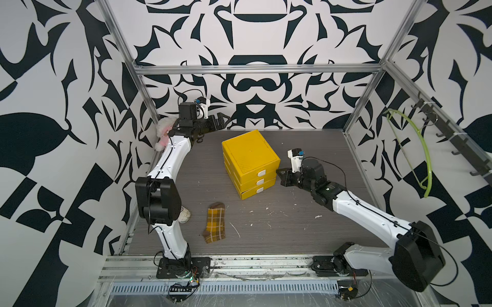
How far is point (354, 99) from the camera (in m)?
1.095
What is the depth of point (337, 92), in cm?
107.1
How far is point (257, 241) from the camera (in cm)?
82.4
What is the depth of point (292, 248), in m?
0.804
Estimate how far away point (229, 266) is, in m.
0.767
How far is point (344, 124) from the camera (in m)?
1.253
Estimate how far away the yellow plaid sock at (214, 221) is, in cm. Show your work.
True size: about 17.5 cm
Edge pixels: (214, 201), (214, 241)
Size in the image = 241 - 201 = 40 px
Focal length: about 190 px
Depth = focal length * true size / size in the image = 190 * 17.5 / 40 = 83.1 cm
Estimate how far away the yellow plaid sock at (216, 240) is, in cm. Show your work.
True size: about 7.7 cm
Edge pixels: (207, 243), (225, 237)
Size in the image = sqrt((225 - 207)^2 + (243 - 237)^2) = 19 px
Depth = focal length * true size / size in the image = 190 * 7.7 / 19 = 77.0 cm
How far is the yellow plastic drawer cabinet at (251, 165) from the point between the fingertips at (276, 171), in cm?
11.5
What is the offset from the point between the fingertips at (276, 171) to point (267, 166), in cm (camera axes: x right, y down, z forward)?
-4.5, -2.3, -3.0
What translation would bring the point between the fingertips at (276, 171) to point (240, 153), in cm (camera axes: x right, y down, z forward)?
-15.6, -7.4, 0.8
